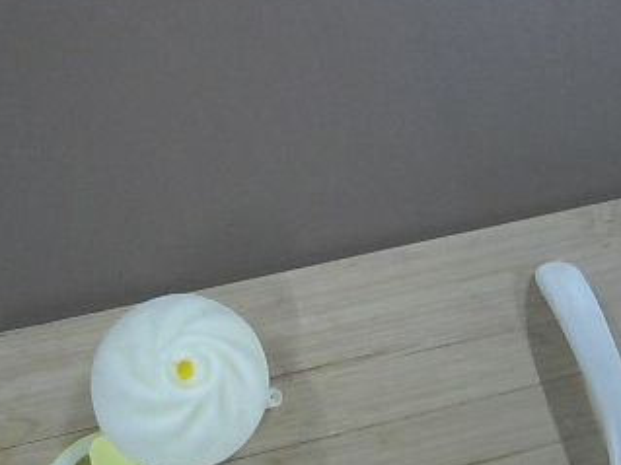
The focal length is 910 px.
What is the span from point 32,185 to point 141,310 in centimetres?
8.9

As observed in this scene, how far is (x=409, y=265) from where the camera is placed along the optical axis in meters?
0.289

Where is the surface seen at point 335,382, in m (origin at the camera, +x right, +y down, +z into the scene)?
(0.008, 0.047, 0.281)

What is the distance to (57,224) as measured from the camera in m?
0.313

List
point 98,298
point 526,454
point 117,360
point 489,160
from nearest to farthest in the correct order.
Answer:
1. point 117,360
2. point 526,454
3. point 98,298
4. point 489,160

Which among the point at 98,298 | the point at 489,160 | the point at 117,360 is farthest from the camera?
the point at 489,160

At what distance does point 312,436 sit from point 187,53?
0.489ft

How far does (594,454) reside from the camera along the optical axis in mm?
285

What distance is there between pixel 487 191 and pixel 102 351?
0.507 ft

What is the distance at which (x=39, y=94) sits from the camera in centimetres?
32.7

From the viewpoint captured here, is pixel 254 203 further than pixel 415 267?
Yes

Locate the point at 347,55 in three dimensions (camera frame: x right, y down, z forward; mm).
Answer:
(14, -66, 342)

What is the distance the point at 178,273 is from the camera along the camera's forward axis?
31.2 cm

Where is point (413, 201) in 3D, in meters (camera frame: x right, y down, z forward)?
(0.037, -0.011, 0.328)

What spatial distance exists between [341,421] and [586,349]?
0.079m

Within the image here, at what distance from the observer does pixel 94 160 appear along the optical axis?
1.055 feet

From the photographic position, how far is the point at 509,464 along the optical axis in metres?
0.282

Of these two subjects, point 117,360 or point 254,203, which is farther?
point 254,203

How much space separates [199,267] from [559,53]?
162mm

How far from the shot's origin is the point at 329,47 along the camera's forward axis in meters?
0.342

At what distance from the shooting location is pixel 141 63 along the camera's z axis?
0.334m

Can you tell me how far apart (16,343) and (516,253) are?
0.158m

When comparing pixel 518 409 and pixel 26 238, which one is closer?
pixel 518 409
